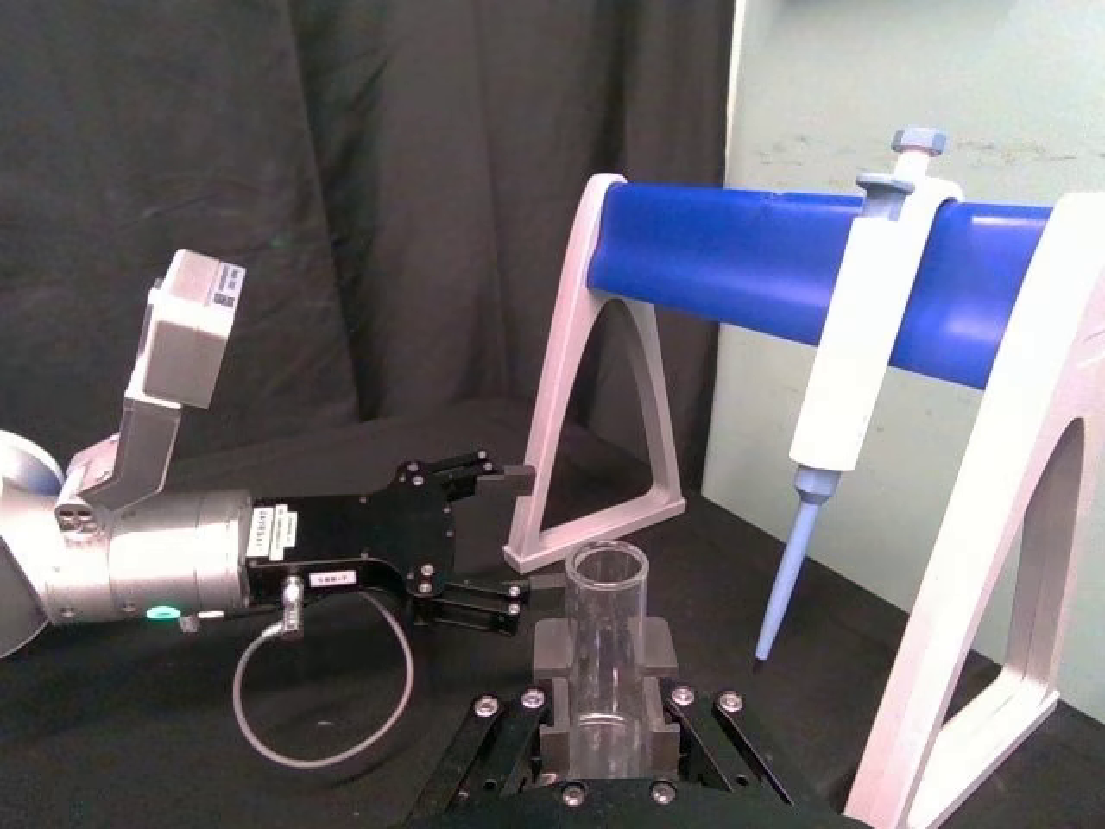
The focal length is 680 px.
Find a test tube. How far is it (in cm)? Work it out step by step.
Location: (608, 570)
Edges: (572, 659), (641, 659)
Apparent size = 641 - 572 = 69 px
Real size ≈ 1.4 cm
Distance from the camera = focal length · real size / apparent size = 680 · 1.4 / 69 = 13.8 cm
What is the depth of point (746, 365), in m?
0.93
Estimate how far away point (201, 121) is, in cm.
60.1
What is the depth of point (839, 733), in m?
0.37
